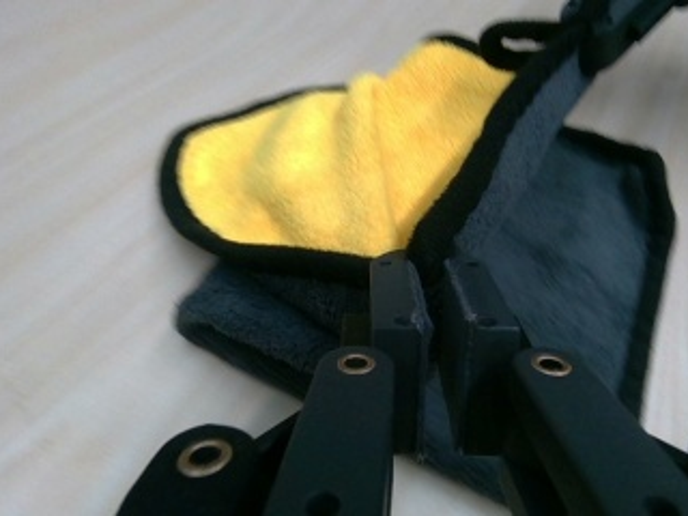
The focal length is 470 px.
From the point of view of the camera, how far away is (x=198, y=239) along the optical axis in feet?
0.625

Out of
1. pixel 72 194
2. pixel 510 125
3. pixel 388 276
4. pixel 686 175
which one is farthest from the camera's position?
pixel 686 175

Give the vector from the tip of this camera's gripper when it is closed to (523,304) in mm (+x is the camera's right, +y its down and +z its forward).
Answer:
(54, 11, 71)

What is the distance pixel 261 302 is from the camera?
17.7 cm

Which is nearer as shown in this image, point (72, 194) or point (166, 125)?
point (72, 194)

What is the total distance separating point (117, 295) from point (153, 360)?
1.27 inches

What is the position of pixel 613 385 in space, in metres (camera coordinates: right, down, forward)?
(0.102, 0.048, 0.168)

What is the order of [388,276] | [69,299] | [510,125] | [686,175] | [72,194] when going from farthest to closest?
[686,175] → [72,194] → [69,299] → [510,125] → [388,276]

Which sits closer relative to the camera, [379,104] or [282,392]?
[282,392]

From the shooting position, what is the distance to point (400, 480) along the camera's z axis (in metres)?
0.148

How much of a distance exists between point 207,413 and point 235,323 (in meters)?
0.031

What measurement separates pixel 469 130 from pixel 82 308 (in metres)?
0.177

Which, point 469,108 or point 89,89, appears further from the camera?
point 89,89

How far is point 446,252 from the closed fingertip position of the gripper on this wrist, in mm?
16

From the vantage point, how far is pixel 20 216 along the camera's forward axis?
20.4cm

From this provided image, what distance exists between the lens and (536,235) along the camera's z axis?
202mm

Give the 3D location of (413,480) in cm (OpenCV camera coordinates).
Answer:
(2.2, 7.1, 14.7)

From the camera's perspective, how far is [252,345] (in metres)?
0.167

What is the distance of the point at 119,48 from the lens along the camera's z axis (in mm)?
278

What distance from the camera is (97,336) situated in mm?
174

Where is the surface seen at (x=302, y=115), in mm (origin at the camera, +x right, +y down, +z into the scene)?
(-20, -69, 229)

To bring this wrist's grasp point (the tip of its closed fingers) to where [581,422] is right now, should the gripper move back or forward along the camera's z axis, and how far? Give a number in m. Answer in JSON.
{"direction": "back", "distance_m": 0.056}

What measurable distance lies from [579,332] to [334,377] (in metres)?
0.145

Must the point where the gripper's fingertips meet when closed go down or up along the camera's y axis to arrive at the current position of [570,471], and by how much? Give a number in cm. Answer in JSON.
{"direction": "down", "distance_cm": 1.7}

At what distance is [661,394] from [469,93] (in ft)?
0.512

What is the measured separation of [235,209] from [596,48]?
0.521 ft

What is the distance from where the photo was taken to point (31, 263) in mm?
191
